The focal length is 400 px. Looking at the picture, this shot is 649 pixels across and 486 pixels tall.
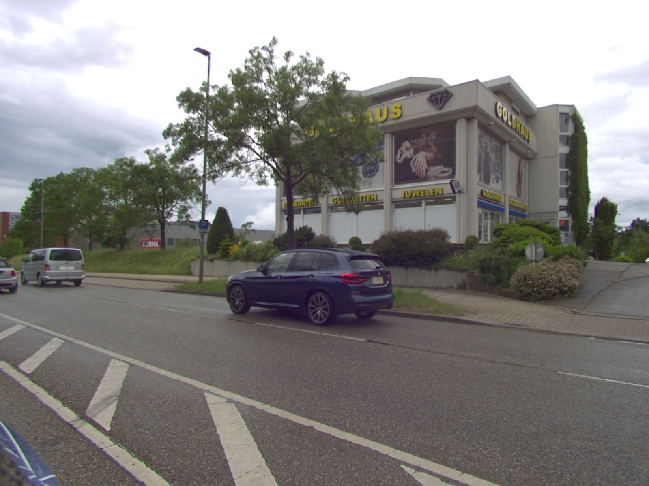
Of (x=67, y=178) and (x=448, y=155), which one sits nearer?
(x=448, y=155)

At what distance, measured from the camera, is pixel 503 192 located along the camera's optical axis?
27.3m

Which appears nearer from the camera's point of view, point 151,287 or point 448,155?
point 151,287

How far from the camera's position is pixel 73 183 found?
172ft

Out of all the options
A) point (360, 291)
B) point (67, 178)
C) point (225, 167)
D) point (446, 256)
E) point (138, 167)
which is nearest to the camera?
point (360, 291)

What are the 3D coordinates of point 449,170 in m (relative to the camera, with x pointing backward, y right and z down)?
(-23.33, 7.27, -4.10)

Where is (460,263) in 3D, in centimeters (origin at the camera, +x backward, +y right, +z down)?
(-1733, 592, 87)

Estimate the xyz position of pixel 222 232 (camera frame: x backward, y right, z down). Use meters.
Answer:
(-31.10, -7.79, -0.79)

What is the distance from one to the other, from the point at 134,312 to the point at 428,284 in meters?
7.75

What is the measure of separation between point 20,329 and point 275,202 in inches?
968

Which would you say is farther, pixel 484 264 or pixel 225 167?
pixel 484 264

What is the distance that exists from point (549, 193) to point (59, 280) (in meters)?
32.8

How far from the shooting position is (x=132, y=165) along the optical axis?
36.9 metres

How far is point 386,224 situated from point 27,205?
53342mm

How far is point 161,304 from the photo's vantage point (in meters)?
12.9

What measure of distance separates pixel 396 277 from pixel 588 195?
33845 millimetres

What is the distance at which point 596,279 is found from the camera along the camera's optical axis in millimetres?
13773

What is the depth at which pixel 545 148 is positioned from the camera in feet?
103

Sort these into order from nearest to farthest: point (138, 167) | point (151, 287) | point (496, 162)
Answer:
point (151, 287) → point (496, 162) → point (138, 167)

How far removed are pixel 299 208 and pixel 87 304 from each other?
1952cm

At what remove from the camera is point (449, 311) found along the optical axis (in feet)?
32.6

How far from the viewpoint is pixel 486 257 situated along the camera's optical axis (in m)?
14.8

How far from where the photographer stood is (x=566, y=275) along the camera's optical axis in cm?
1181
